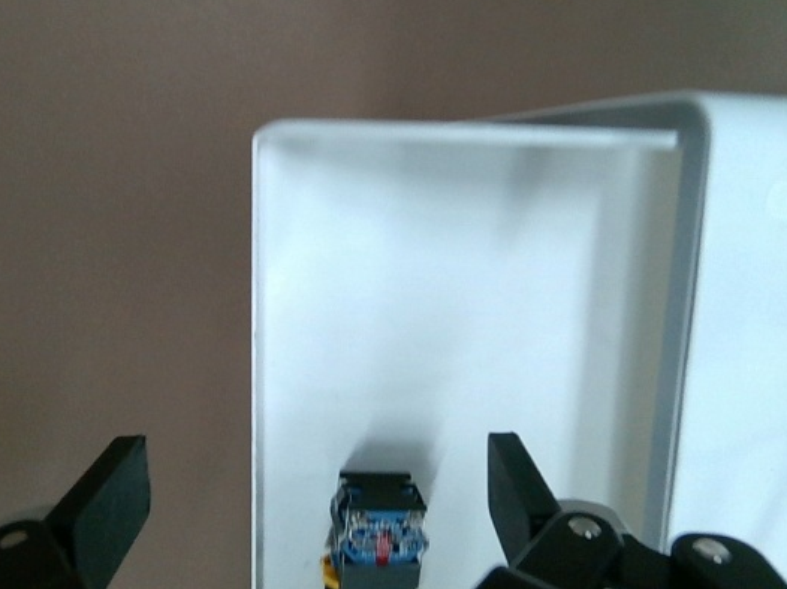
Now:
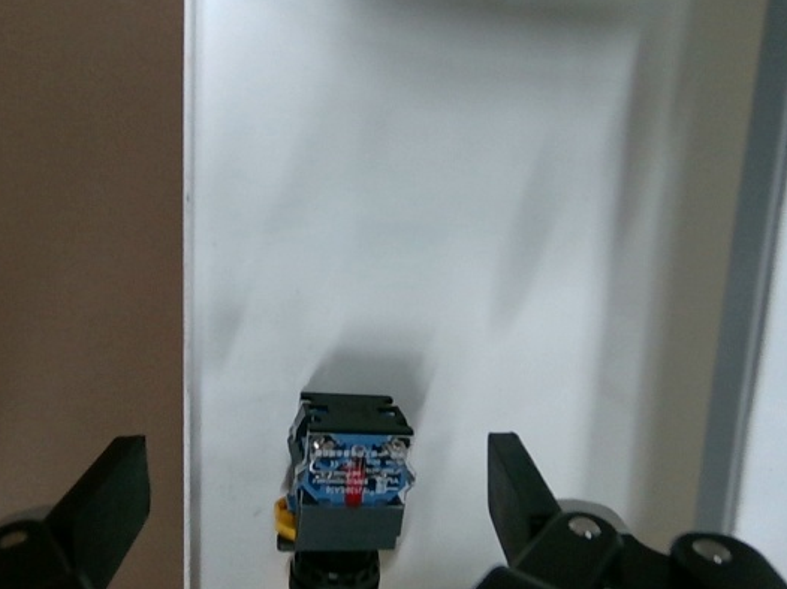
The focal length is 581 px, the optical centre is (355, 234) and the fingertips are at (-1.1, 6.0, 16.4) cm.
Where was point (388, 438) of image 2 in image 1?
[408, 513]
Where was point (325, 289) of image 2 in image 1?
[358, 393]
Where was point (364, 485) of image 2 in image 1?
[390, 549]
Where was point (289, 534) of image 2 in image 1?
[334, 586]
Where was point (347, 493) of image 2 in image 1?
[377, 555]
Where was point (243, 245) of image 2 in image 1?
[295, 364]
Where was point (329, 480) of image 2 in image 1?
[364, 546]
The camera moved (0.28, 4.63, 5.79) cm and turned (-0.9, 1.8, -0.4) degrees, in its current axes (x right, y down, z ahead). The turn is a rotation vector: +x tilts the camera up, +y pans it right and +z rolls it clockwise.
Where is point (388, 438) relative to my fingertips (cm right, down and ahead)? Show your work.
Match in image 1: (408, 513)
Lens distortion: small
With the camera's turn undone = (408, 513) rotated by (0.9, -1.8, 0.4) degrees = (387, 502)
Disparity in y = 502 - 438 = 64 px
Pixels from centre = 502 - 234 = 268 px
Depth = (focal length × move down - pixels from centre × move ahead) / disparity = (581 × 4.63 - 268 × 5.79) / 64 = (2690.03 - 1551.72) / 64 = 1138.31 / 64 = 17.8 cm
Right of the camera = (x - centre x) × depth / focal length = (388 - 355) × 17.8 / 581 = 1.0 cm
Down from the camera = (y - centre y) × depth / focal length = (438 - 234) × 17.8 / 581 = 6.2 cm
Offset = (right, down, depth) - fingertips = (1.0, 6.2, 17.8) - (-1.1, 6.0, 16.4) = (2.1, 0.2, 1.4) cm
Between the fingers? maybe
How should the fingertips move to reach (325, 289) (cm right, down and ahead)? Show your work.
Match in image 1: (358, 393)
Lens distortion: small
With the camera's turn undone = (358, 393) rotated by (0.9, -1.8, 0.4) degrees = (339, 383)
Disparity in y = 383 - 289 = 94 px
Pixels from centre = 383 - 234 = 149 px
Depth = (focal length × move down - pixels from centre × move ahead) / disparity = (581 × 4.63 - 149 × 5.79) / 94 = (2690.03 - 862.71) / 94 = 1827.32 / 94 = 19.4 cm
Right of the camera = (x - centre x) × depth / focal length = (325 - 355) × 19.4 / 581 = -1.0 cm
Down from the camera = (y - centre y) × depth / focal length = (289 - 234) × 19.4 / 581 = 1.8 cm
Offset = (right, down, depth) - fingertips = (-1.0, 1.8, 19.4) - (-1.1, 6.0, 16.4) = (0.1, -4.2, 3.0) cm
Between the fingers? no
